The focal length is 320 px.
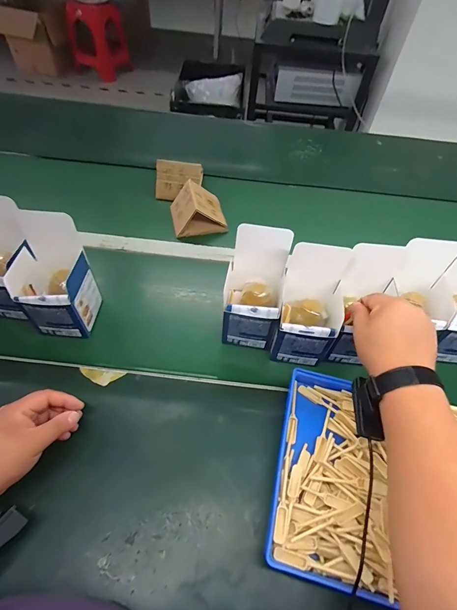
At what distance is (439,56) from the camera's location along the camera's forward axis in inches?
67.60

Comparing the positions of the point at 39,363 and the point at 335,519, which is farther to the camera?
the point at 39,363

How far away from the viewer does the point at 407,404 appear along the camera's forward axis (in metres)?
0.321

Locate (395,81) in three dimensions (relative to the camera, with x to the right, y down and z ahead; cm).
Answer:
(94.0, -125.5, 180.2)

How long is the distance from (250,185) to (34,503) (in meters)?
0.707

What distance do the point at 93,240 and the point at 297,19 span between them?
6.507 ft

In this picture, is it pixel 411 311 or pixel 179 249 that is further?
pixel 179 249

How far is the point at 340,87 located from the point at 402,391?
7.109ft

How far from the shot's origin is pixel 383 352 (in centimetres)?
36.3

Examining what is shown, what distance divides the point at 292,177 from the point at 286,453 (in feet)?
2.300

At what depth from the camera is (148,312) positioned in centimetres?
68.8

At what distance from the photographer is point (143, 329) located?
685 mm

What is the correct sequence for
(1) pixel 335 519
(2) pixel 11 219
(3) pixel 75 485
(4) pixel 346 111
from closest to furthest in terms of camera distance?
(1) pixel 335 519 < (3) pixel 75 485 < (2) pixel 11 219 < (4) pixel 346 111

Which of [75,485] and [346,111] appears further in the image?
[346,111]

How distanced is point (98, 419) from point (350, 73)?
2249 millimetres

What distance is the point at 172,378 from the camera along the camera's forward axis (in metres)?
0.488

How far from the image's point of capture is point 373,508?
0.361m

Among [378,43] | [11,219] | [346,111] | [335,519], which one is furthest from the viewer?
[346,111]

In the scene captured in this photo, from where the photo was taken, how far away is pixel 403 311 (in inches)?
14.45

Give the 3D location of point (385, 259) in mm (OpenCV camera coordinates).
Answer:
(227, -66, 460)

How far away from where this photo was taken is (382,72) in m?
1.816

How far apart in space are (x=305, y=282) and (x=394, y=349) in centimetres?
16.0

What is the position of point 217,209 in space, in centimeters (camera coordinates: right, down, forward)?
(-2.5, -21.3, 71.8)
